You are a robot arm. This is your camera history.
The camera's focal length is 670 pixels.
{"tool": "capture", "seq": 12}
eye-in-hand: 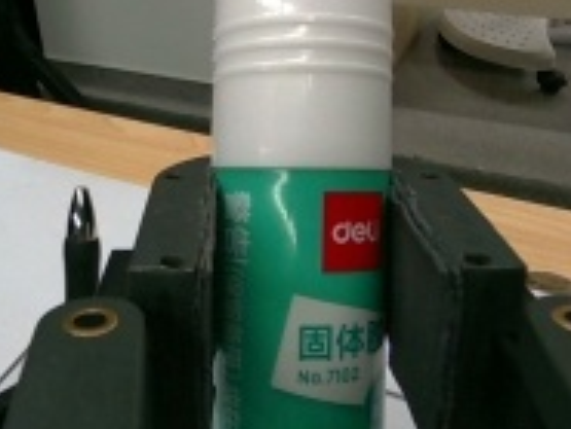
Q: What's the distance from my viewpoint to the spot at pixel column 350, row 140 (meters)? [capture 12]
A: 0.090 m
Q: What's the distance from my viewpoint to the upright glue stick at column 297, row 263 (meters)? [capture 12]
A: 0.089 m
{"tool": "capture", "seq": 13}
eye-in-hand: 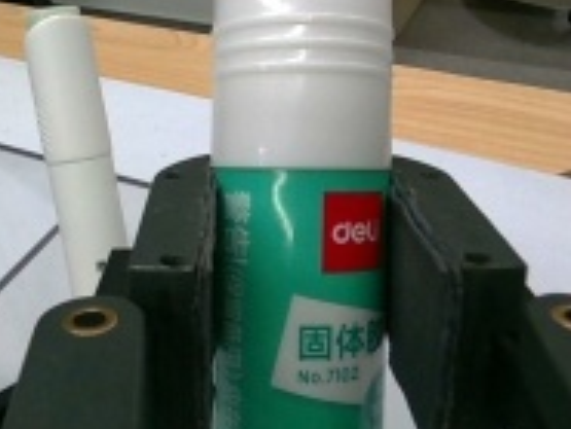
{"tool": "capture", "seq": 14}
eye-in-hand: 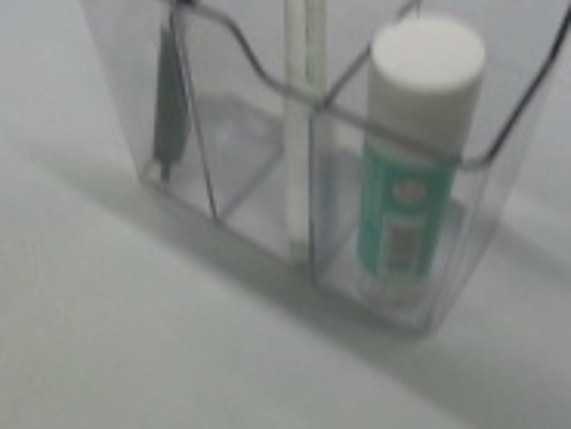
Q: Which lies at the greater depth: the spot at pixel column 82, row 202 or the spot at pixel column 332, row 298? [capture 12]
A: the spot at pixel column 82, row 202
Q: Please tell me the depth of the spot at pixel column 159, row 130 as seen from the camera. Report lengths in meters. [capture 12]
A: 0.535 m
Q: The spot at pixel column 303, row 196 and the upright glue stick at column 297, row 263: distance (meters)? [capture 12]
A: 0.009 m
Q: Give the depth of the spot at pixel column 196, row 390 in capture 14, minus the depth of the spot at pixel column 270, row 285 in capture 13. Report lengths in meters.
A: 0.122 m
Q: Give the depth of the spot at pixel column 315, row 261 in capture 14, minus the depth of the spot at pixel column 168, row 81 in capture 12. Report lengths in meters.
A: -1.521 m
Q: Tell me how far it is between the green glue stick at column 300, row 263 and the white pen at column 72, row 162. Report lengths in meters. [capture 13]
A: 0.052 m
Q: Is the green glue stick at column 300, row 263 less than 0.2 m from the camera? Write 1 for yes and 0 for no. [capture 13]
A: 1
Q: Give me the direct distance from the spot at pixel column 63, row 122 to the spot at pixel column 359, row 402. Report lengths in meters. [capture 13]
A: 0.069 m
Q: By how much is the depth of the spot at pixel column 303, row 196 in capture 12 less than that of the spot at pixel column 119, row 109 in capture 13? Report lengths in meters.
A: 0.253 m
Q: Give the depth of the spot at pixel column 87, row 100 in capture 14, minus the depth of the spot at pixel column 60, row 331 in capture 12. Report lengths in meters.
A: 0.224 m
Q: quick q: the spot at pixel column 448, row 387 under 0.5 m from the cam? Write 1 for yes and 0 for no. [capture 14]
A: 1
